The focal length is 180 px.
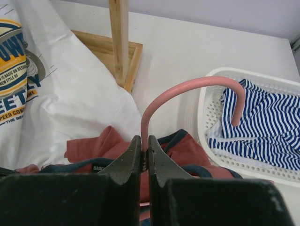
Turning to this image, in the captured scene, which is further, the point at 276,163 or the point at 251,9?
the point at 251,9

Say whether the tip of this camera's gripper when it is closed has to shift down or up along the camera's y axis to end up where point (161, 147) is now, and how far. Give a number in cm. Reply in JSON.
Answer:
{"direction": "down", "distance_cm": 5.0}

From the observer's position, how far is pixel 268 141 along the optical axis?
42.4 centimetres

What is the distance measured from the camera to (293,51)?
0.637m

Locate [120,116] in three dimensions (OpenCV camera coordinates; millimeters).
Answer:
(-62, 3, 381)

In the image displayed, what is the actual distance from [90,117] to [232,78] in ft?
1.123

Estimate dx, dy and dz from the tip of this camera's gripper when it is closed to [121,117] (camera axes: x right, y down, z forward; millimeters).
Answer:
(-55, -14, 232)

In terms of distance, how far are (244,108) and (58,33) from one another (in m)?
0.452

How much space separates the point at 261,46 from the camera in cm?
60.0

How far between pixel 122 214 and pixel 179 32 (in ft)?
2.056

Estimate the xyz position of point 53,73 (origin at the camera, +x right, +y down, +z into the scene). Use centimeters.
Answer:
(-20.6, -8.7, 38.9)

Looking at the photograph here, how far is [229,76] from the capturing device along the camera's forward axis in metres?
0.437

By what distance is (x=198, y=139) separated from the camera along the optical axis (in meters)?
0.345

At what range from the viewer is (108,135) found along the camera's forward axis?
0.352m

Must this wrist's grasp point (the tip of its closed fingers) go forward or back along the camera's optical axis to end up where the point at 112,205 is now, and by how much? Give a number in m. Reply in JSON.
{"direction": "back", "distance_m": 0.115}

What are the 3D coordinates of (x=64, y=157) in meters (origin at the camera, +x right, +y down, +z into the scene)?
(-0.174, 0.088, 0.373)

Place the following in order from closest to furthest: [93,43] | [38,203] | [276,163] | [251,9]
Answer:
[38,203], [276,163], [93,43], [251,9]

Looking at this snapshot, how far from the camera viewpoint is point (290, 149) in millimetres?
439

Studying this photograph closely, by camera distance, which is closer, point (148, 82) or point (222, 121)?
point (222, 121)

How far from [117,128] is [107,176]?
34.4cm

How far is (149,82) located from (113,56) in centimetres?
12.4

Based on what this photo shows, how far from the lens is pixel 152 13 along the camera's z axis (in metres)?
0.618

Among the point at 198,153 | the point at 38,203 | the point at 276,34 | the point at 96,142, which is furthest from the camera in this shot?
the point at 276,34

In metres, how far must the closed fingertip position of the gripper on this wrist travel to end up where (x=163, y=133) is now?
0.288

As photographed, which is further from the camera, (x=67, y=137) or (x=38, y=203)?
(x=67, y=137)

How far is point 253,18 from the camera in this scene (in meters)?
0.590

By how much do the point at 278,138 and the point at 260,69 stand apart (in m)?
0.225
